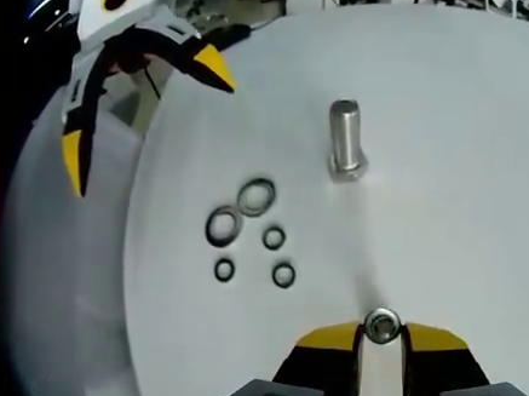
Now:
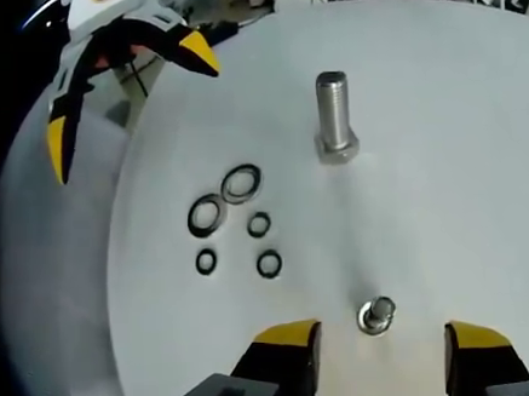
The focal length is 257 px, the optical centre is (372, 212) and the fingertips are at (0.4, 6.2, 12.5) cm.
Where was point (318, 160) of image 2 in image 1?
[330, 178]
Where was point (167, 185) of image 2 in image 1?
[184, 196]
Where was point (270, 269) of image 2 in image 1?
[285, 279]
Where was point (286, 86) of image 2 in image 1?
[299, 98]
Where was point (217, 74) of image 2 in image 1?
[232, 90]
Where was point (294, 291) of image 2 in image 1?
[308, 300]
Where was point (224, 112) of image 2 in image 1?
[238, 123]
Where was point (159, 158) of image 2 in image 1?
[174, 166]
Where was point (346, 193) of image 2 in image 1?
[356, 210]
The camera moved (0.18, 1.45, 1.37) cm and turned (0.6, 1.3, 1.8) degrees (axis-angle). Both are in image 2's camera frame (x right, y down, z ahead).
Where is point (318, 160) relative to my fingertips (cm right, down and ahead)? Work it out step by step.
Match in image 1: (330, 178)
Lens distortion: small
With the camera's turn undone = (330, 178) rotated by (-0.6, -1.3, -1.8) degrees = (323, 182)
Shift in y = 182 − 160 = 22 px
Pixels from centre = 182 − 212 = -30 px
Depth = (focal length × move down − pixels from centre × move ahead) / shift = (257 × 1.45 − (-30) × 1.37) / 22 = (372.65 − (-41.1)) / 22 = 413.75 / 22 = 18.8 cm
Right of the camera ≈ -4.1 cm
Down from the camera ≈ -3.9 cm
From the fingertips = (right, down, depth) − fingertips = (-4.1, -3.9, 18.8) − (0.4, 6.2, 12.5) = (-4.5, -10.1, 6.3) cm
Between the fingers? no
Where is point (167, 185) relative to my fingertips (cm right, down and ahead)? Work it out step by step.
Match in image 1: (184, 196)
Lens distortion: too large to triangulate
Depth by eye ≈ 17.1 cm
Right of the camera ≈ -18.0 cm
Down from the camera ≈ -2.3 cm
From the fingertips = (right, down, depth) − fingertips = (-18.0, -2.3, 17.1) − (0.4, 6.2, 12.5) = (-18.4, -8.5, 4.6) cm
Between the fingers? no
